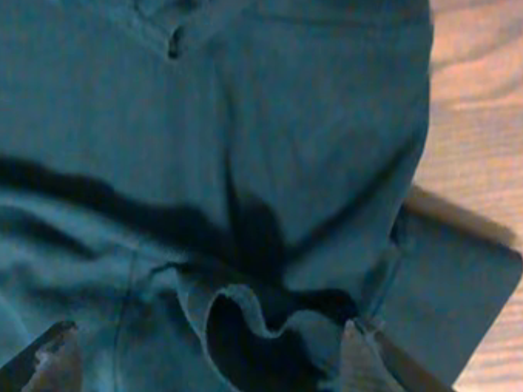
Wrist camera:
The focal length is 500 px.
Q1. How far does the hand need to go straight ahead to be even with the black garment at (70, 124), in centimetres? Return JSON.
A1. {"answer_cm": 18.3}

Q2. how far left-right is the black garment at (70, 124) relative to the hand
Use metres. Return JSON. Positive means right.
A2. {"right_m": -0.075}

